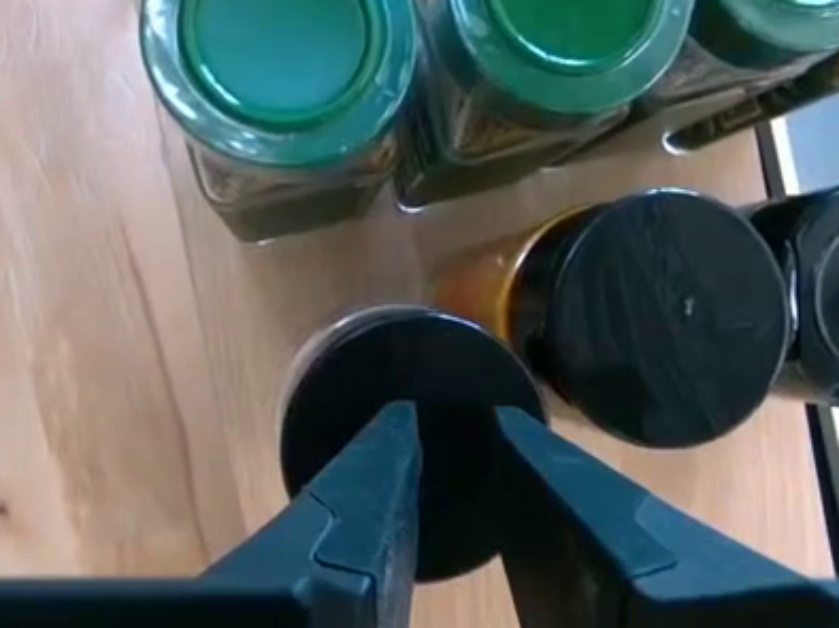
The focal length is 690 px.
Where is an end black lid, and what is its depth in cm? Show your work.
Position in the image: (667, 311)
Edges: (629, 440), (708, 201)
Span in pixels = √((708 - 629)² + (440 - 201)²) = 252 px
Real span ≈ 4.0 cm
Depth = focal length · real span / span in pixels = 690 · 4.0 / 252 = 11.0 cm
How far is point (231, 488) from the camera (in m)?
0.255
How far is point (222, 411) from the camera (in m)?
0.254
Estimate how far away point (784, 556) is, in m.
0.238
